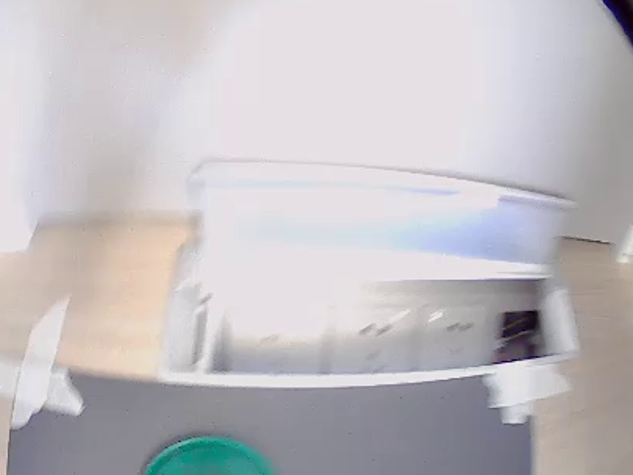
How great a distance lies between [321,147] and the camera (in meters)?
0.321

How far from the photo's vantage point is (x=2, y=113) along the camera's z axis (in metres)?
0.260

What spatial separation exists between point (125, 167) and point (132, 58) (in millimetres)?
102

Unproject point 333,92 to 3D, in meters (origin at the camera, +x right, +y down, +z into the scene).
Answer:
(0.014, -0.099, 0.286)

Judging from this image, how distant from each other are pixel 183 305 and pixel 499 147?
0.916ft

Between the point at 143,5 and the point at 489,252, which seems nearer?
the point at 143,5

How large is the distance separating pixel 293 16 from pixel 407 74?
0.086m

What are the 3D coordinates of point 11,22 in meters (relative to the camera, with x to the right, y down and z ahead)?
(-0.216, -0.173, 0.197)

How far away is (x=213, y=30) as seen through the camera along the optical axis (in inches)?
9.60

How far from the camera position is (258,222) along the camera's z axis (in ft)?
1.044

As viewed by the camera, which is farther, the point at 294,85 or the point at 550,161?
the point at 550,161

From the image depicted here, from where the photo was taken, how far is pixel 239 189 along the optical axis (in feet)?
0.991

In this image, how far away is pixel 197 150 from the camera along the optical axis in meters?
0.318

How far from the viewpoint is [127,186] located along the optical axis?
0.337 m

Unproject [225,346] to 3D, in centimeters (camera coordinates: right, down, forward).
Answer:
(-6.2, 7.5, 30.0)

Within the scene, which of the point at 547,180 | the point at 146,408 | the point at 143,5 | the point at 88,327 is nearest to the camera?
the point at 143,5

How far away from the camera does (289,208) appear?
0.313m

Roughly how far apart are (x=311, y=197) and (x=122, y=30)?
0.596ft

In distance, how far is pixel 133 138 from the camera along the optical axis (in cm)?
30.4

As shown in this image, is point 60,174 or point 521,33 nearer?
point 521,33

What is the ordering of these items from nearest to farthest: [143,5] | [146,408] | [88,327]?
[143,5] < [146,408] < [88,327]

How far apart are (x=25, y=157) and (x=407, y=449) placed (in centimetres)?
37.9

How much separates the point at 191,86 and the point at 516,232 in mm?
282
